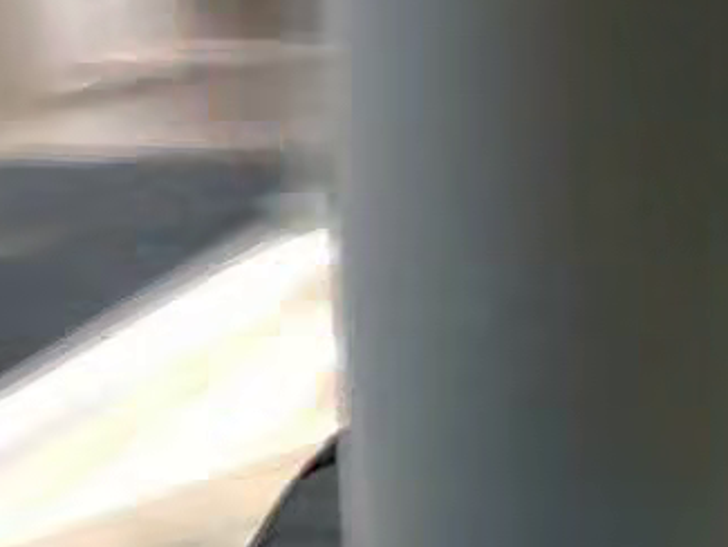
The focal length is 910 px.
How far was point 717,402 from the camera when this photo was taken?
1.80 inches

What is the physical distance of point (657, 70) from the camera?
0.134 feet

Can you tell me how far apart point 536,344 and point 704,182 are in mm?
12

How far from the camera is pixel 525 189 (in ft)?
0.147

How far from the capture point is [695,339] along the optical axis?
45 mm

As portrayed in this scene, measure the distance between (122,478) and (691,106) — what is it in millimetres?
403

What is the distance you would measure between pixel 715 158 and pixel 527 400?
1.6cm

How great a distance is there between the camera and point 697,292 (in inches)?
1.72

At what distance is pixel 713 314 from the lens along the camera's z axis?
4.4 cm

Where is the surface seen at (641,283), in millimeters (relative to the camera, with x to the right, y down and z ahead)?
(14, 1, 44)

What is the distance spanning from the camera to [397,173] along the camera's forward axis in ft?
0.163

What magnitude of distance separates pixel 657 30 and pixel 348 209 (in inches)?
0.83

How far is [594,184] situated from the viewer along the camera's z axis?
1.71 inches

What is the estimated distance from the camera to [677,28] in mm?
40

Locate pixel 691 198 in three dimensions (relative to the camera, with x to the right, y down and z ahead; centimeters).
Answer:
(1.6, -0.4, 4.2)

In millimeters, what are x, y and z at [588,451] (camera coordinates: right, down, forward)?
(12, 10, 48)
